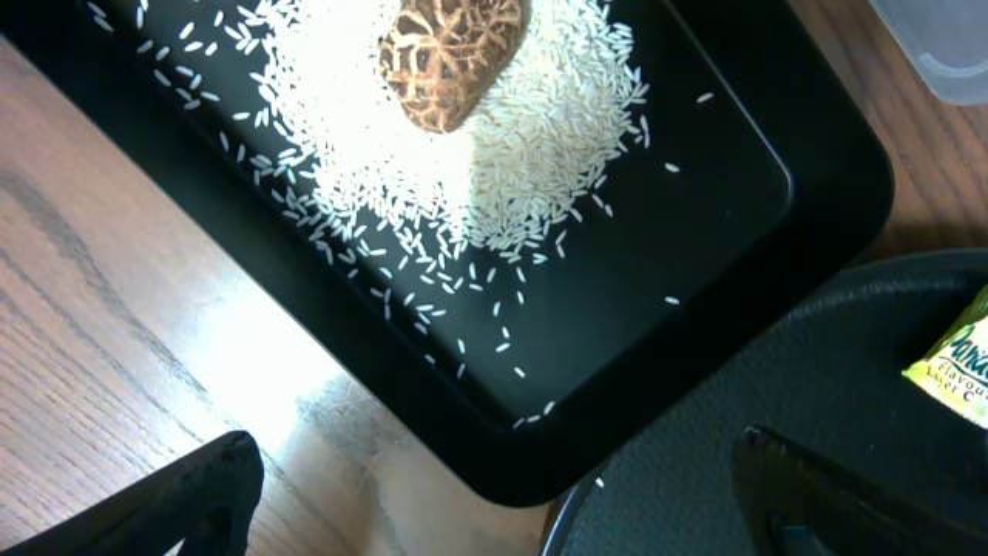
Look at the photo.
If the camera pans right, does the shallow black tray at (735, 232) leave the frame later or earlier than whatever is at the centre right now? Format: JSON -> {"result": "later"}
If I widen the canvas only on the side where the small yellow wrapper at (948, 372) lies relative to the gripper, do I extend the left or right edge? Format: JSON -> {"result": "right"}
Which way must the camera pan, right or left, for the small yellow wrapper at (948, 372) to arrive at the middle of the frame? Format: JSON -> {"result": "right"}
